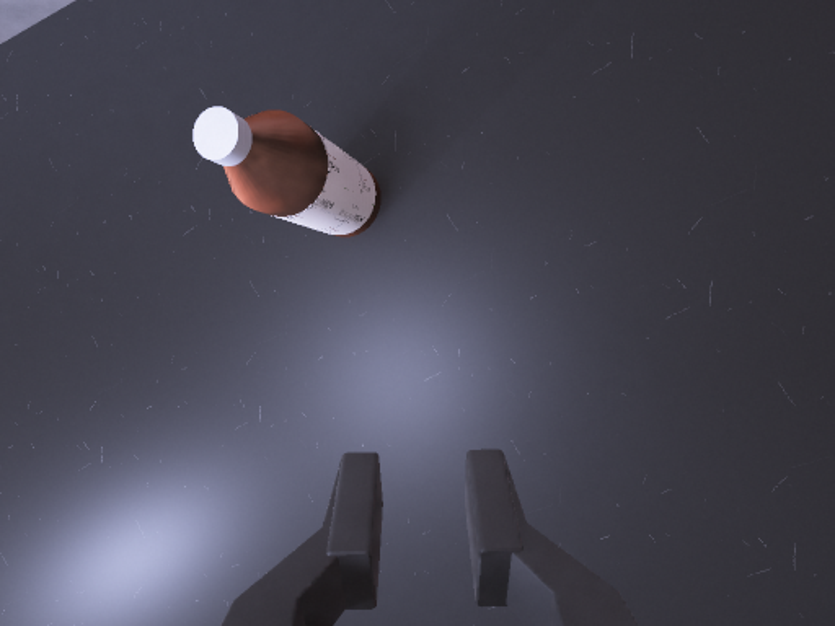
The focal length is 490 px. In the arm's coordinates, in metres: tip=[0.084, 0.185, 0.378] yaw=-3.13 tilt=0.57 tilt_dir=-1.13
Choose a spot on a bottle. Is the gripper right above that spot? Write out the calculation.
Bottle: at (289, 170)
Going straight down, the gripper lands at: (507, 364)
Error right in the image ≈ -0.120 m
Error up in the image ≈ 0.138 m
Image right, in the arm's axes = (cos(yaw), sin(yaw)) = (cos(-3.13), sin(-3.13)) = (-1.000, -0.012)
Image up, in the arm's axes = (-sin(yaw), cos(yaw)) = (0.012, -1.000)
Move = error right × image right + error up × image up = -0.120 × (-1.000, -0.012) + 0.138 × (0.012, -1.000) = (0.122, -0.137) m
New position = tip + move = (0.084, 0.185) + (0.122, -0.137) = (0.206, 0.048) m
Length of the move = √(0.122² + (-0.137)²) = 0.183 m
Lined up (within 0.02 m)? 0.183 ≥ 0.02, so no
